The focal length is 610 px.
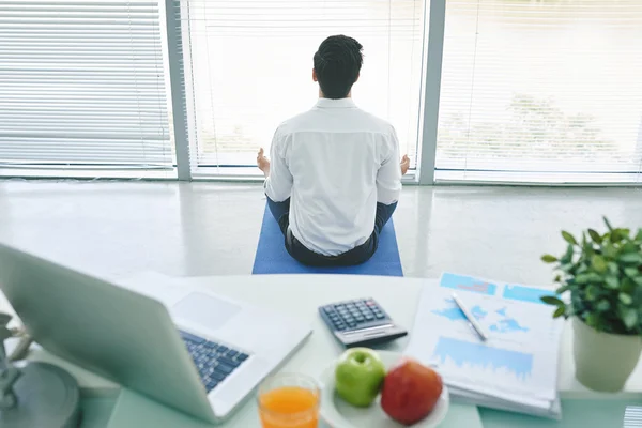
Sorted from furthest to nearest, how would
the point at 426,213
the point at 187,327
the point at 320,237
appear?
the point at 426,213
the point at 320,237
the point at 187,327

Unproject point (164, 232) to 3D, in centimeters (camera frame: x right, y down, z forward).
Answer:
(-80, 10, 313)

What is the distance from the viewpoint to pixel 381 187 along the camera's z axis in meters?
2.18

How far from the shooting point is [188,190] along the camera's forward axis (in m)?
3.65

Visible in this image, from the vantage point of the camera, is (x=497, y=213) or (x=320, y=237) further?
(x=497, y=213)

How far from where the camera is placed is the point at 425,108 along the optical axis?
351 centimetres

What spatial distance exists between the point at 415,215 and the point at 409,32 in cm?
102

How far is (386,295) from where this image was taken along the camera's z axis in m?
1.31

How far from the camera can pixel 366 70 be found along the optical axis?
345 cm

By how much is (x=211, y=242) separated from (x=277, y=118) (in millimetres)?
943

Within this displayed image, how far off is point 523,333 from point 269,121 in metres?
2.66

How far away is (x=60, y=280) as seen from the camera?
848 millimetres

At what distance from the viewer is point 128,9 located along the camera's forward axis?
11.1 feet

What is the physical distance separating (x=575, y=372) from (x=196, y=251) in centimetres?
217

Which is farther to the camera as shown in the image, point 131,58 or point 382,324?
point 131,58

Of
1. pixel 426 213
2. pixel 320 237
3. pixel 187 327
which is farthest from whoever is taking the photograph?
pixel 426 213

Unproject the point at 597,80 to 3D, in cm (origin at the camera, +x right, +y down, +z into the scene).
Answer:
(158, -76, 348)

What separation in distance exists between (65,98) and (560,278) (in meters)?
3.35

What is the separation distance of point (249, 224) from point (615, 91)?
223 centimetres

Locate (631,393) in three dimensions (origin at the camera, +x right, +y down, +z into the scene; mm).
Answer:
(519, 299, 1018)

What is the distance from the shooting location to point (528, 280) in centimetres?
270

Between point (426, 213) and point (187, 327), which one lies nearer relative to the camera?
point (187, 327)

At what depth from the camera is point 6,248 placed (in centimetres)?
90
